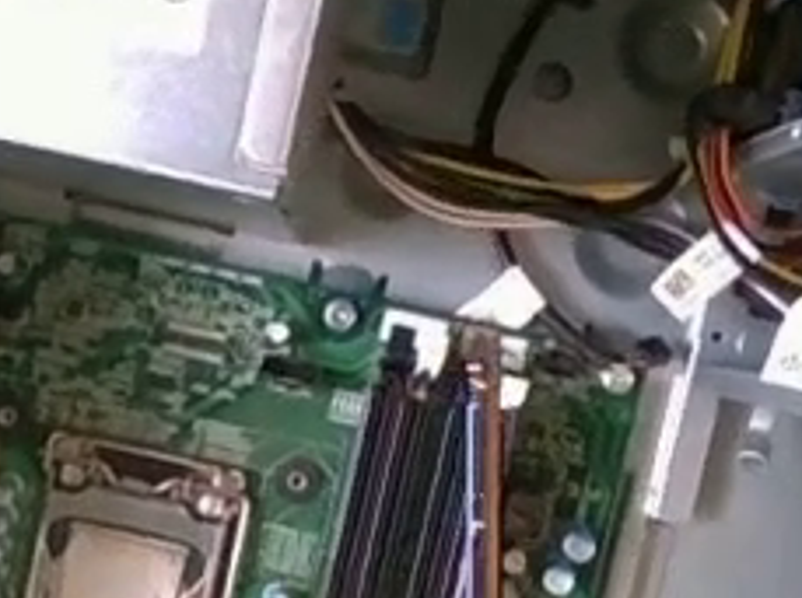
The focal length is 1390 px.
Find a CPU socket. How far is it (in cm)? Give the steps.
Position in the image: (134, 568)
Edges: (31, 562), (228, 596)
Span in pixels = sqrt((228 - 31)^2 + (596 - 562)^2) = 200 px
Physical span: about 5.0 cm
Distance from the camera = focal length * physical span / span in pixels = 1390 * 5.0 / 200 = 34.8 cm
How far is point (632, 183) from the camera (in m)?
0.349
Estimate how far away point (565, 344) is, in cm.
35.3
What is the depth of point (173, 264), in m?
0.349
